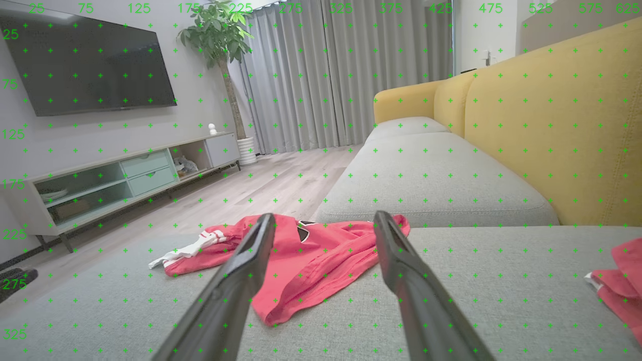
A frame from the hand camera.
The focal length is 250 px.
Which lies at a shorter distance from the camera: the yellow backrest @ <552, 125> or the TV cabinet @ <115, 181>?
The yellow backrest
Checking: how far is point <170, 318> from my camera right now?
29.7 centimetres
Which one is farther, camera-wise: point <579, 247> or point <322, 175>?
Point <322, 175>
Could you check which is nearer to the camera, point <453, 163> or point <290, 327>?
Point <290, 327>
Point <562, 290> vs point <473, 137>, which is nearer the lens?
Point <562, 290>
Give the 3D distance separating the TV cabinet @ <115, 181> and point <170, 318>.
213.0 centimetres
